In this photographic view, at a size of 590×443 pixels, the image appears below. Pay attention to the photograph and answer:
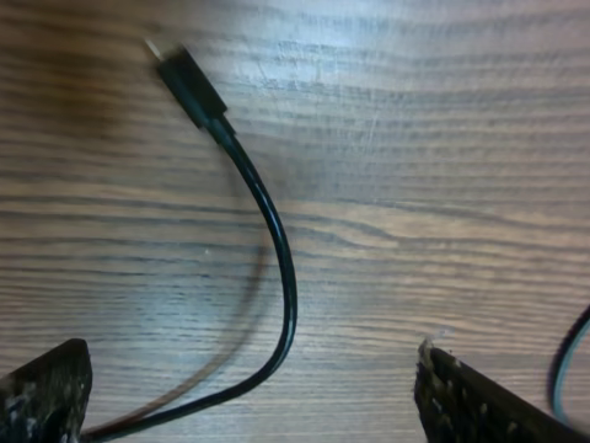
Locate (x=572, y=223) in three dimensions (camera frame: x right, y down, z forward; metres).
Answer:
(0.116, 0.001, 0.177)

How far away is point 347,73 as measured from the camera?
13.2cm

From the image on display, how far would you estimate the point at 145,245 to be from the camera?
0.141m

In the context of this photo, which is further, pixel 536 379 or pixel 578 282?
pixel 536 379

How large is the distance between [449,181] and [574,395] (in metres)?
0.158

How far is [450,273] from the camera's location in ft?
0.574

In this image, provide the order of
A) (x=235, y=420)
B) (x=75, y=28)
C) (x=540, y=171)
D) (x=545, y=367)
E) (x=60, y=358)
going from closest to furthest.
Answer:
(x=60, y=358), (x=75, y=28), (x=540, y=171), (x=235, y=420), (x=545, y=367)

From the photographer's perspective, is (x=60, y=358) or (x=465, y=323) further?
(x=465, y=323)

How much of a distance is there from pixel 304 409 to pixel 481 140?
0.140 meters

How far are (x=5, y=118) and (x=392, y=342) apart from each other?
17.3 cm

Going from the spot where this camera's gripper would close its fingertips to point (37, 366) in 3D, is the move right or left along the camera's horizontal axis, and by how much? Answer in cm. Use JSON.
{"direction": "left", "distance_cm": 4.0}

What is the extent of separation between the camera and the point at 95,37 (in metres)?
0.112

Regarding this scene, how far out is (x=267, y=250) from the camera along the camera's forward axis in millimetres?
152

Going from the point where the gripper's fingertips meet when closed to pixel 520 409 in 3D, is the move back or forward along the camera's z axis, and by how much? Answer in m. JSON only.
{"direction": "back", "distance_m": 0.027}

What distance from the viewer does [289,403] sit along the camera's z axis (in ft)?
0.612

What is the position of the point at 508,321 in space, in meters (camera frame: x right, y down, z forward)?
(0.098, 0.047, 0.194)

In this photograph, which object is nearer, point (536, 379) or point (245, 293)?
point (245, 293)

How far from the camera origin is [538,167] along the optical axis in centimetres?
16.3

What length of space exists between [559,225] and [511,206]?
0.027 meters

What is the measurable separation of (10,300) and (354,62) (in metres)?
0.148

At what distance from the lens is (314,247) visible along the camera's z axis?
15.6cm

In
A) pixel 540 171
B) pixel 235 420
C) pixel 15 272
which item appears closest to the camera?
pixel 15 272

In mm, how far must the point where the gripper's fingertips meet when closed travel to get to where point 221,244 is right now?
61

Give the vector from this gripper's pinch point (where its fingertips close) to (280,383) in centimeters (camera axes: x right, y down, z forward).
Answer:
(0.3, 3.9, 8.6)

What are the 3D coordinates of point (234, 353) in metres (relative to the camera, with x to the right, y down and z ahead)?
(-0.026, 0.056, 0.168)

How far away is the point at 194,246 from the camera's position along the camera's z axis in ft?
0.476

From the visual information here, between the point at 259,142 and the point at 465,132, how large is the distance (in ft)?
0.246
